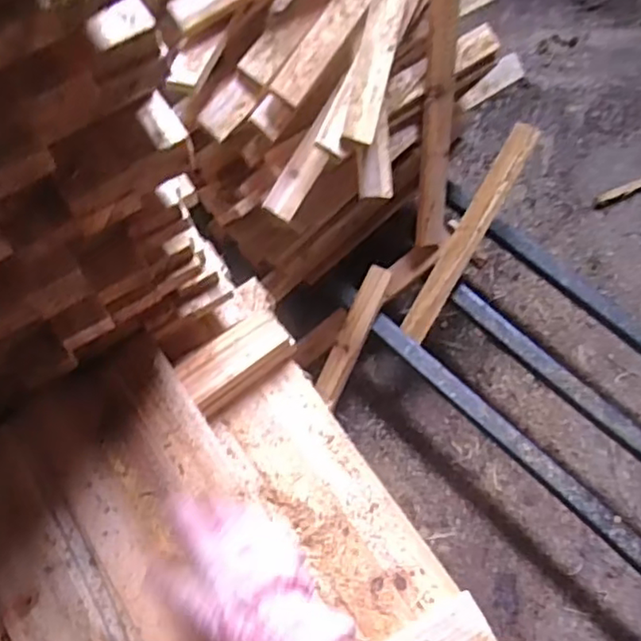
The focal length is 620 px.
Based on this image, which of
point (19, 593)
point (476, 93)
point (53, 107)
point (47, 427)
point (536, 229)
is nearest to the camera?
point (53, 107)

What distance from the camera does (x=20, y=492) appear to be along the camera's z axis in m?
0.586

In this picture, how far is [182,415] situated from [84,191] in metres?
0.248

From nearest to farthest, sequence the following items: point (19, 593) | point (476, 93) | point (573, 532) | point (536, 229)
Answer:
point (19, 593) < point (573, 532) < point (476, 93) < point (536, 229)

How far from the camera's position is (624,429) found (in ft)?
3.791

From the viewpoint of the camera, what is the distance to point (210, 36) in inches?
41.89

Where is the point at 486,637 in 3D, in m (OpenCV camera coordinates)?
(0.152, 0.291, 0.537)

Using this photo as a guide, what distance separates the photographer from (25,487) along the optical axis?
0.589 meters

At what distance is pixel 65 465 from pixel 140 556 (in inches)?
4.77

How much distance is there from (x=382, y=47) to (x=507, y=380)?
28.16 inches

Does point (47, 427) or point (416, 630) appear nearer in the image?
point (416, 630)

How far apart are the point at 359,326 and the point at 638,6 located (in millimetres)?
1383

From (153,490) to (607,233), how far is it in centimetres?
137.5

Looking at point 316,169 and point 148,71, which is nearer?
point 148,71

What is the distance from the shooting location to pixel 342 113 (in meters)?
1.066

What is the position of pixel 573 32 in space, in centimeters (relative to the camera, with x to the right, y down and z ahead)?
(69.3, -77.4, 193.7)

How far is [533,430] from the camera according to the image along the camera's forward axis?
134.3 centimetres

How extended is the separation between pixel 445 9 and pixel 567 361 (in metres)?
0.745

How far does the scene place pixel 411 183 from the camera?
139.2 cm

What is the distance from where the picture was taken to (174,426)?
63.3 cm

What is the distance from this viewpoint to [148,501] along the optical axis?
0.574m

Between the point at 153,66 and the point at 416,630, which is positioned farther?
the point at 416,630

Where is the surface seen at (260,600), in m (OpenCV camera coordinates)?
(-0.044, 0.203, 0.424)
